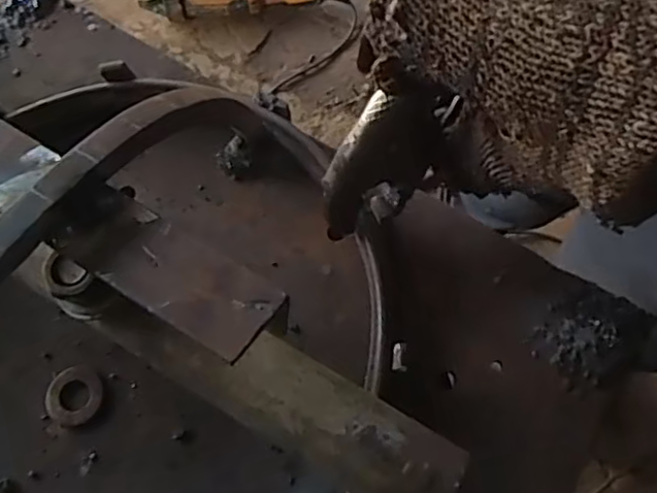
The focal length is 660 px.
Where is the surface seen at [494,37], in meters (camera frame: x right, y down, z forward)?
(0.041, -0.051, 0.162)

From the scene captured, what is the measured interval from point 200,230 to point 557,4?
7.18 inches

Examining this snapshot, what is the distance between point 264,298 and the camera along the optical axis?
0.183 meters

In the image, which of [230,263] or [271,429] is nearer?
[230,263]

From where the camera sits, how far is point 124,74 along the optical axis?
30.1 centimetres

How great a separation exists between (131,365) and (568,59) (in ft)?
0.682

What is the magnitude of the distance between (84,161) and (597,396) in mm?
208

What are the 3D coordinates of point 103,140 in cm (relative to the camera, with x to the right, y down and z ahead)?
(-6.6, -3.1, 19.5)

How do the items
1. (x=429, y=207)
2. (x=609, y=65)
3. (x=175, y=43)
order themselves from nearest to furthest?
1. (x=609, y=65)
2. (x=429, y=207)
3. (x=175, y=43)

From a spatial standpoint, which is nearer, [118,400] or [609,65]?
[609,65]

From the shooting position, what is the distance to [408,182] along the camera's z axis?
0.261m

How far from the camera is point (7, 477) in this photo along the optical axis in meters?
0.263

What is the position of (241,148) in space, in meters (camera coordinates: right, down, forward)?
(-0.038, -0.043, 0.290)

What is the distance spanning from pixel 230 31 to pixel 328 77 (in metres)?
0.220

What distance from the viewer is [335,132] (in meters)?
1.244

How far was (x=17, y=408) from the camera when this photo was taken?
10.63 inches

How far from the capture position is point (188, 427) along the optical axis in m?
0.268

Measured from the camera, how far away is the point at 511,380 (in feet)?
0.875

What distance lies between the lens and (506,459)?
0.853 feet

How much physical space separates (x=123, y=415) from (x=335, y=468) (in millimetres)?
103

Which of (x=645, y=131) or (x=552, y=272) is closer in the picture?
(x=645, y=131)

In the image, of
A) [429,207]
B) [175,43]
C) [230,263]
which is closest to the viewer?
[230,263]

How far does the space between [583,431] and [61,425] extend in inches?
8.23
